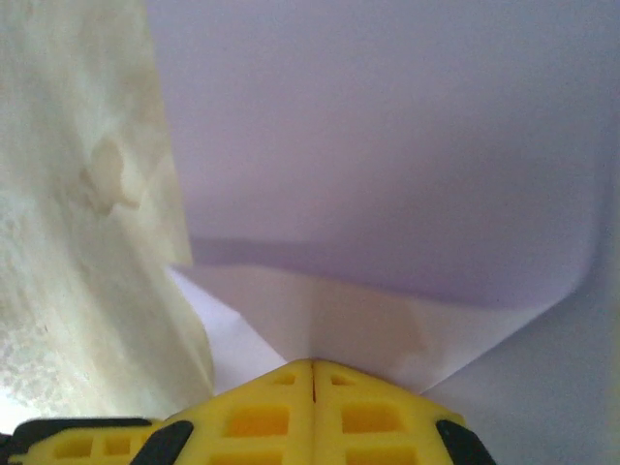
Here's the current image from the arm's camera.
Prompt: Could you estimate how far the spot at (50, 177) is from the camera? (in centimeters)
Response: 17.9cm

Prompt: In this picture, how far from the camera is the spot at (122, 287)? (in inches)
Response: 6.1in

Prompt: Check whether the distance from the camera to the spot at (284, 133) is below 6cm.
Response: no

